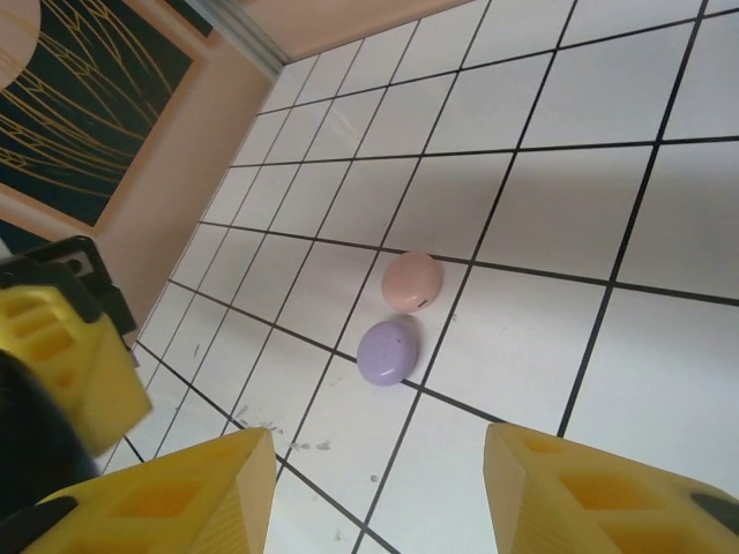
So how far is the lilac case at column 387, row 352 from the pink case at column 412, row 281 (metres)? 0.058 m
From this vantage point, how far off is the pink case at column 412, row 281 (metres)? 0.347 m
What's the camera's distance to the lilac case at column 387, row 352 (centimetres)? 33.0 cm
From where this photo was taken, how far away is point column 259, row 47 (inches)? 30.4 in
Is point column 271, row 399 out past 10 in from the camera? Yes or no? yes
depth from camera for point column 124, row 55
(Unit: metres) 0.661 m
